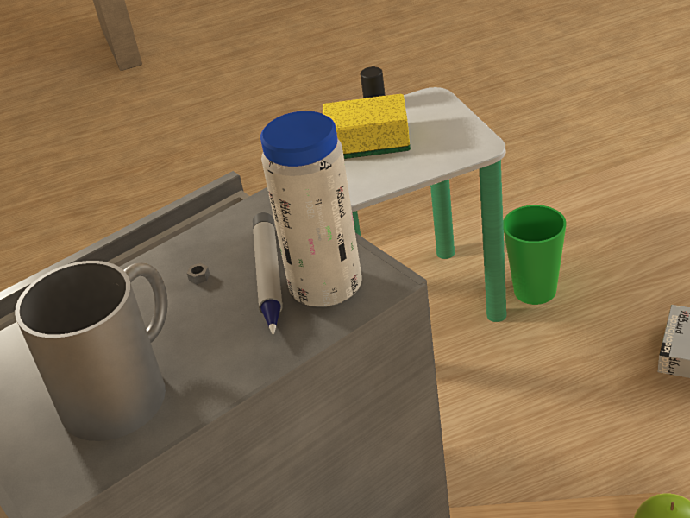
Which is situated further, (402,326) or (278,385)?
(402,326)

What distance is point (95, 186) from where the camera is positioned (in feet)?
9.145

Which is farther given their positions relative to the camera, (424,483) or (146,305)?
(424,483)

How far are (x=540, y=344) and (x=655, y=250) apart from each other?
22.7 centimetres

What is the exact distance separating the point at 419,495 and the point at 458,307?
1.197ft

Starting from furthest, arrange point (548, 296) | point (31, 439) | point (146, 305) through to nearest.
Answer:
1. point (548, 296)
2. point (146, 305)
3. point (31, 439)

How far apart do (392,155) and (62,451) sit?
528 mm

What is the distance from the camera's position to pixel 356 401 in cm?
83.0

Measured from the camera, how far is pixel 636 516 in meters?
0.951

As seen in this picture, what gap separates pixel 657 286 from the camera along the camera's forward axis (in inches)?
49.59

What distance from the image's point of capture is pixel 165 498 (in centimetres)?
73.7

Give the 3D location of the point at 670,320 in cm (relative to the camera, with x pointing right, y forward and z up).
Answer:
(37.3, 117.1, -7.1)

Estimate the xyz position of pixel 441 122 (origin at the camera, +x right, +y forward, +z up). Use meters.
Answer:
(0.109, 1.159, 0.155)

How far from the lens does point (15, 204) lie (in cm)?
276.7

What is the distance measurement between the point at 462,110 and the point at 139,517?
63.5 cm

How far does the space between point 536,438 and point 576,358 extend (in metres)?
0.130

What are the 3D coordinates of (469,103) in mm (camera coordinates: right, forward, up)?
(351, 2876, 439)

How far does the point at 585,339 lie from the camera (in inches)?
47.39

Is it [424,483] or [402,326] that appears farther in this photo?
[424,483]

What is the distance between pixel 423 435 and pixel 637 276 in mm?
487

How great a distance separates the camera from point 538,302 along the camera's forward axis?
1.258m

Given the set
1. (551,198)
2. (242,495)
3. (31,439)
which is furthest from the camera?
(551,198)

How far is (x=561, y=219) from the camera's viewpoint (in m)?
1.219
